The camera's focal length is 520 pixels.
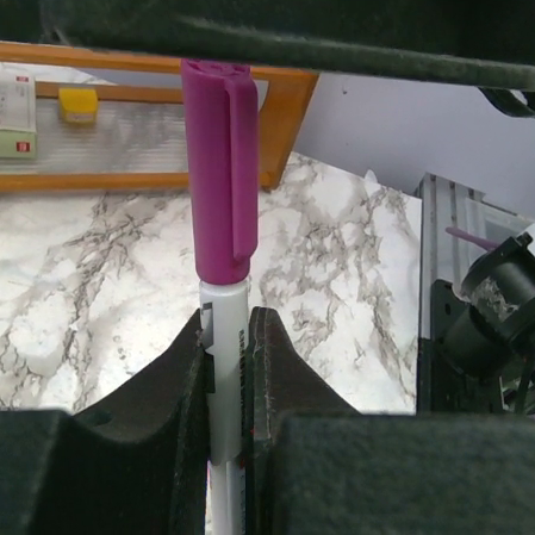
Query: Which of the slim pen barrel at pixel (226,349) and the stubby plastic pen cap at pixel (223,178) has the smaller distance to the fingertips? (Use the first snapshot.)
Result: Go with the slim pen barrel.
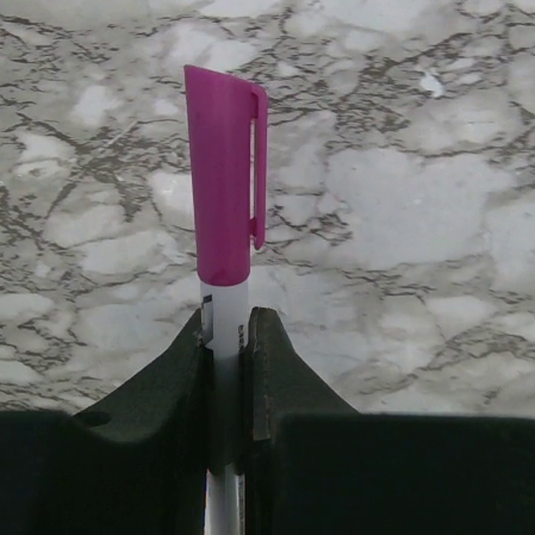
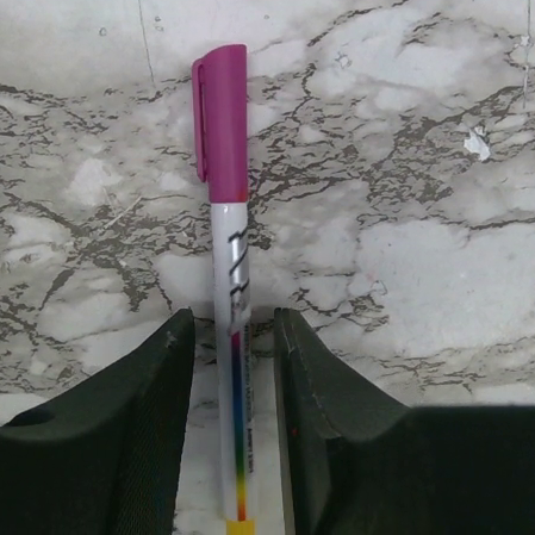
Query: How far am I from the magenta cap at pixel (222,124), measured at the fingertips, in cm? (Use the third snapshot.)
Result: The magenta cap at pixel (222,124) is 5.5 centimeters away.
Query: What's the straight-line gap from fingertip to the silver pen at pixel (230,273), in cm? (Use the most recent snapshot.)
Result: 1.6 centimeters from the fingertips.
